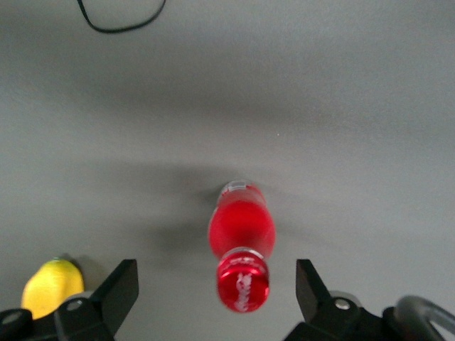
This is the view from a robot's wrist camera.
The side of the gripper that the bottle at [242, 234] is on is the right.
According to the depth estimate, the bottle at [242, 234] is 0.17 m from the camera.
